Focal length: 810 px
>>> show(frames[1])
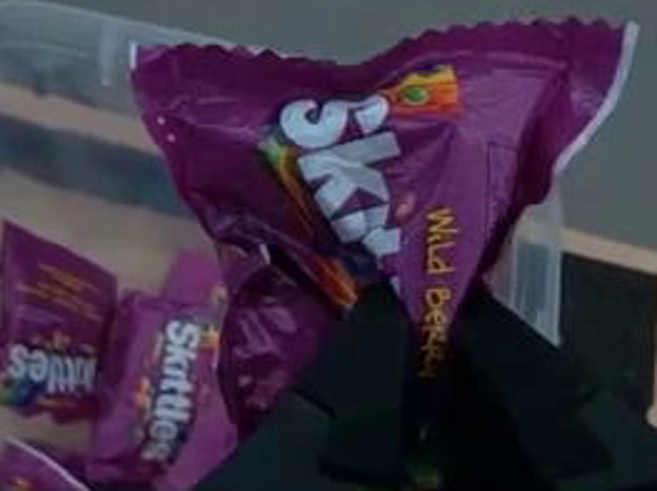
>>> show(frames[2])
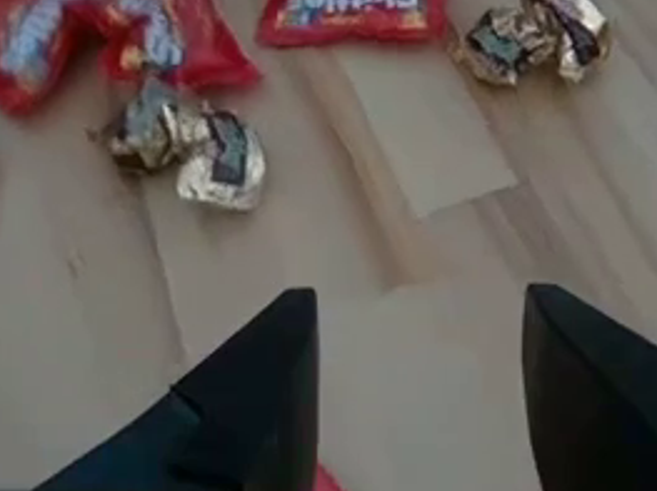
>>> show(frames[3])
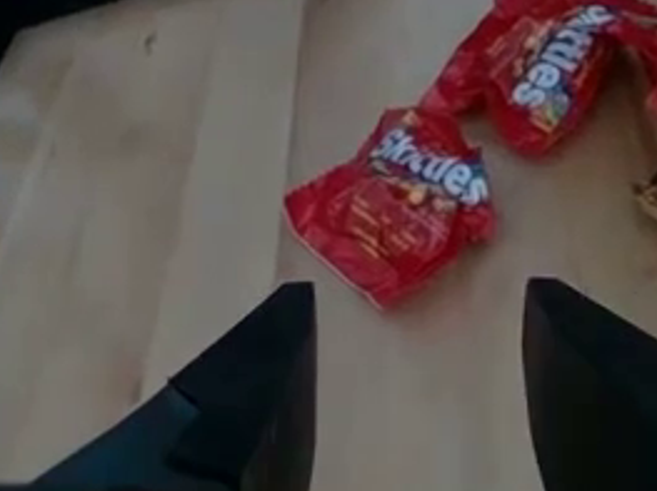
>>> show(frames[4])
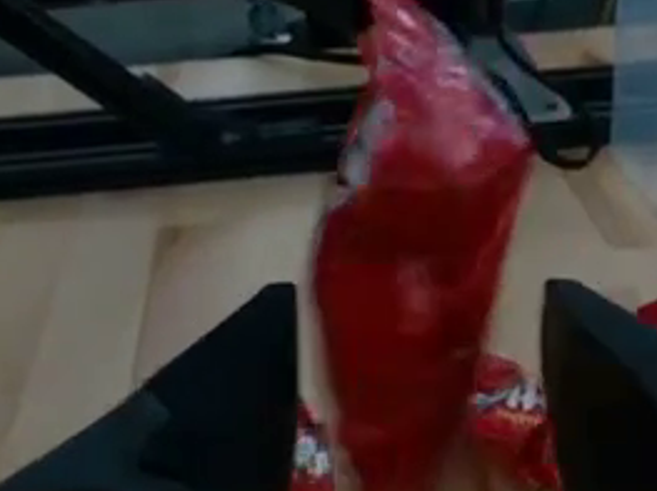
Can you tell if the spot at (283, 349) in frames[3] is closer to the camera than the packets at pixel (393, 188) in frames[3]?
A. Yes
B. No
A. Yes
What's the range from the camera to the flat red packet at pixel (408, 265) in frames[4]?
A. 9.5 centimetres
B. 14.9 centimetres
A. 9.5 centimetres
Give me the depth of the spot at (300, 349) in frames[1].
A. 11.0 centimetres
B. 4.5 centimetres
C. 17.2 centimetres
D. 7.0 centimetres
A. 11.0 centimetres
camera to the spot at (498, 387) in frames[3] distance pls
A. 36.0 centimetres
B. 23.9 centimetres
B. 23.9 centimetres
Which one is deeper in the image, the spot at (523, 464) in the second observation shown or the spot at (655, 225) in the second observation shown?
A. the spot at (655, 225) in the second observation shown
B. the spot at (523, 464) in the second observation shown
A. the spot at (655, 225) in the second observation shown
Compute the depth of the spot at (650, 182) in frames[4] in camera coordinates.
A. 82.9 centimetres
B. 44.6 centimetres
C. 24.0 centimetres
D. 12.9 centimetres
B. 44.6 centimetres
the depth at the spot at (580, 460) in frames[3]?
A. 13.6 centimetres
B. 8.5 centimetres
B. 8.5 centimetres
